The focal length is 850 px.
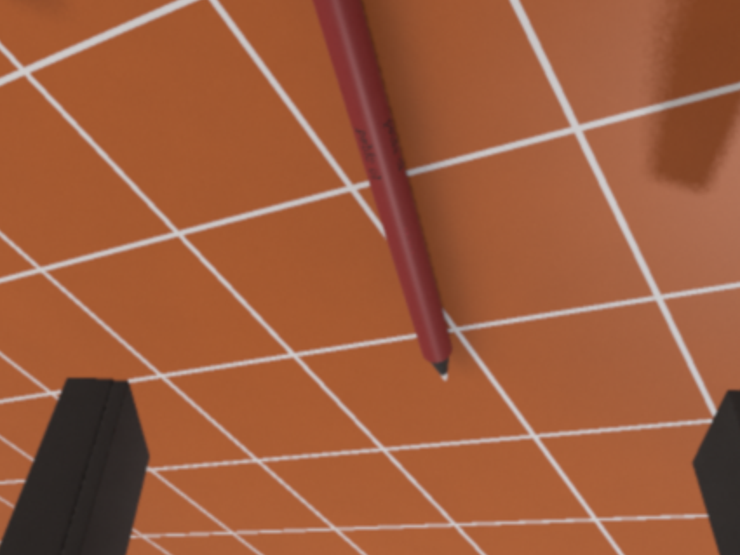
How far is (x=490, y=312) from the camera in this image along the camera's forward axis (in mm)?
200

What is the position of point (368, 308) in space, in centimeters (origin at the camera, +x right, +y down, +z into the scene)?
(0.0, 0.8, 21.0)

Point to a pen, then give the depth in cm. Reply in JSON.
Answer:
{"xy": [356, 68], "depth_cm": 14.5}

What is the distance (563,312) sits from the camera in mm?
194

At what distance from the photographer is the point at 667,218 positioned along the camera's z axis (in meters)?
0.164

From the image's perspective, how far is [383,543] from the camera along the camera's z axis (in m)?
0.320

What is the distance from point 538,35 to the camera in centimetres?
14.0

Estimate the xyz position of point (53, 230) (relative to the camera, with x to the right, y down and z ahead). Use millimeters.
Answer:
(-78, -12, 216)

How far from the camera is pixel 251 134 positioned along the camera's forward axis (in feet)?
0.571

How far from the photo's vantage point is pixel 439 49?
14.7 cm

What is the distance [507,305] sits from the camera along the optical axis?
0.645ft
